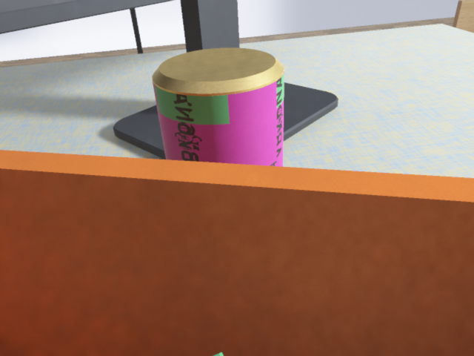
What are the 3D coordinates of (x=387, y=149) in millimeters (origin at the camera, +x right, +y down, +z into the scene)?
(140, -26, 355)

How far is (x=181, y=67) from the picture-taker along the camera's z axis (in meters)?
0.186

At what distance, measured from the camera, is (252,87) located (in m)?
0.168

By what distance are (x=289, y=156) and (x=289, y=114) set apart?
7.5cm

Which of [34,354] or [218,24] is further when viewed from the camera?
[218,24]

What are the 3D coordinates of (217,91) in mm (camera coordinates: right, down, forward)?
(-8, -37, 165)

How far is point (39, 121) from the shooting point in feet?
1.502

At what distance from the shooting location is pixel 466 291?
0.103 meters

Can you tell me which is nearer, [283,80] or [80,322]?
[80,322]

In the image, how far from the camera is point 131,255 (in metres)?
0.124

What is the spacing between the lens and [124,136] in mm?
391

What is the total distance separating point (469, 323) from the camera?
0.359 ft

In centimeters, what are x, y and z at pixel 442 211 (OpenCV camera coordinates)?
(4.9, 0.8, 9.2)

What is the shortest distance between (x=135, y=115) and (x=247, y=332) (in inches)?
13.54

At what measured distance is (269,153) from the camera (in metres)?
0.192

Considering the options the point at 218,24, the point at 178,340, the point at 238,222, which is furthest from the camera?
the point at 218,24

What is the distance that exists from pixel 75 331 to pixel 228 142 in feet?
0.337

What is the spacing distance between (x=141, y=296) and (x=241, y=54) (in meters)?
0.130

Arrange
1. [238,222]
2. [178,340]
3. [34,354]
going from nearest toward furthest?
[238,222]
[178,340]
[34,354]

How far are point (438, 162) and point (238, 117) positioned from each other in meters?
0.235

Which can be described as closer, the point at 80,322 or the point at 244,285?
the point at 244,285

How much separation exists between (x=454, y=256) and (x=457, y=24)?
291.6 cm

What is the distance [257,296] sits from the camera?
12.2 cm
